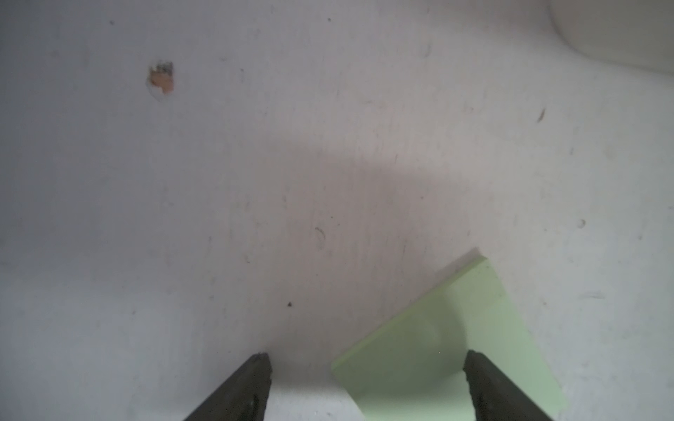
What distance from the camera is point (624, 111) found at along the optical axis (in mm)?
98

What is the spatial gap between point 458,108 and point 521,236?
0.057 meters

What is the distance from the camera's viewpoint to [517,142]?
0.315ft

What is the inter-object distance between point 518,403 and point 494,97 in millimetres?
98

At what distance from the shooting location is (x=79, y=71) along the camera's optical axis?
0.280 feet

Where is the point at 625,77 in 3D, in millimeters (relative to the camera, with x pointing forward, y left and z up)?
(96, -112, 56)

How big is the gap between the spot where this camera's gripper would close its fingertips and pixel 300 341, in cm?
2.3

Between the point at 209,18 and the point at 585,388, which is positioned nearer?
the point at 209,18

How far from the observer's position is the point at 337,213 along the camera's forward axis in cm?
9.6

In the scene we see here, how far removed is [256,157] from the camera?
9.2 cm

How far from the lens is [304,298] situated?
0.322ft

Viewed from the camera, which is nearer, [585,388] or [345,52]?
[345,52]

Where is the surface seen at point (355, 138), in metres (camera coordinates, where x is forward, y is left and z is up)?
(0.092, -0.001, 0.030)

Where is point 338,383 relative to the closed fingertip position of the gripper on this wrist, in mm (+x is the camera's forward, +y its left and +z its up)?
(5, 6, -15)

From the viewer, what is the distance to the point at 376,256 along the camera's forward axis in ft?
0.322

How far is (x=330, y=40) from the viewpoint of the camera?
0.088 metres

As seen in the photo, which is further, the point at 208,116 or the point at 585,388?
the point at 585,388

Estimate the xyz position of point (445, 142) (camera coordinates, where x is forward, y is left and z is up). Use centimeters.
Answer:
(9.4, -3.7, 3.0)

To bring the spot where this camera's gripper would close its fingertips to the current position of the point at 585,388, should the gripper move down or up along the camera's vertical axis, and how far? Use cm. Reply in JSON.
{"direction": "down", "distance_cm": 2.3}

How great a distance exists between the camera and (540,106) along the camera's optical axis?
9.5 centimetres

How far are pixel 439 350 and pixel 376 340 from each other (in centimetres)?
2.7

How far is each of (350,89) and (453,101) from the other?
0.040 metres

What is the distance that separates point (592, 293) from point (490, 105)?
0.091 metres

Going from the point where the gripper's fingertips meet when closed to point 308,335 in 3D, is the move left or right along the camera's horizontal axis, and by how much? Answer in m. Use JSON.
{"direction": "left", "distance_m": 0.019}

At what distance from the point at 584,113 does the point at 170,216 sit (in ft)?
0.562
